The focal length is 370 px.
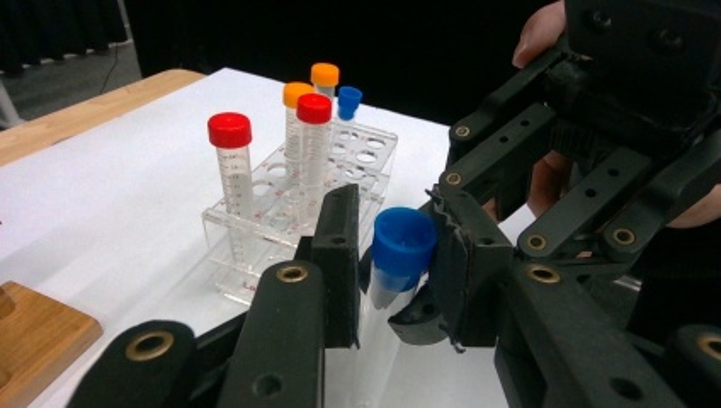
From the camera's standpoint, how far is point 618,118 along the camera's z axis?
0.393ft

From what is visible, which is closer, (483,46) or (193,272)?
(193,272)

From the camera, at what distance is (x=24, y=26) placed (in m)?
1.76

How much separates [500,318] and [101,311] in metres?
0.26

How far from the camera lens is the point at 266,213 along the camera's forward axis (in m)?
0.22

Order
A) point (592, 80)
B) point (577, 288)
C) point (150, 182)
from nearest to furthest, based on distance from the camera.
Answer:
point (577, 288) → point (592, 80) → point (150, 182)

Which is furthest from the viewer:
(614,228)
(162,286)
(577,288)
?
(162,286)

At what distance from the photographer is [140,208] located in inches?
12.25

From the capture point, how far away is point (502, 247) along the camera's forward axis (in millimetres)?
69

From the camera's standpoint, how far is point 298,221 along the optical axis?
0.22 metres

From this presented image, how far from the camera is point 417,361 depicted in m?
0.23

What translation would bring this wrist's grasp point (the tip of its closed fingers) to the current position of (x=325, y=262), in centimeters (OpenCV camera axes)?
(-1.6, 0.4, -4.0)

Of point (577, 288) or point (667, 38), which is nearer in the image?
point (577, 288)

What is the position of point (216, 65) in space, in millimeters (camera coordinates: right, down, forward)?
(-541, -525, 1386)

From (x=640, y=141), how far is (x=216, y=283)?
0.25m

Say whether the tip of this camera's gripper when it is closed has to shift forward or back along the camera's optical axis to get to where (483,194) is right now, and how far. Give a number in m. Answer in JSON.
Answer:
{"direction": "forward", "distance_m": 0.023}

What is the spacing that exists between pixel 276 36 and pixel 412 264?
120.0 centimetres

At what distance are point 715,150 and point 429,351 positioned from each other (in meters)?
0.18

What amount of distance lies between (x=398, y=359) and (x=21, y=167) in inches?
14.55

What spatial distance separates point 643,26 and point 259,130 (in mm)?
389

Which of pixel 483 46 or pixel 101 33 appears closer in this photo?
pixel 483 46

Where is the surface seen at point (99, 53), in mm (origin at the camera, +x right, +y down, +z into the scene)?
(-1515, -878, 2126)

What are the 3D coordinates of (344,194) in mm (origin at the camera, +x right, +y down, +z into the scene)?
(-4, -3, 94)

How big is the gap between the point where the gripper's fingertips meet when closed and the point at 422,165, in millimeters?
314

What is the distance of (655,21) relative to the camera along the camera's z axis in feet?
0.34

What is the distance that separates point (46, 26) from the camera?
6.022 feet

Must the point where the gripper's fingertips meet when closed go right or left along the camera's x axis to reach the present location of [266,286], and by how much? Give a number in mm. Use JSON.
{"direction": "left", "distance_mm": 26}
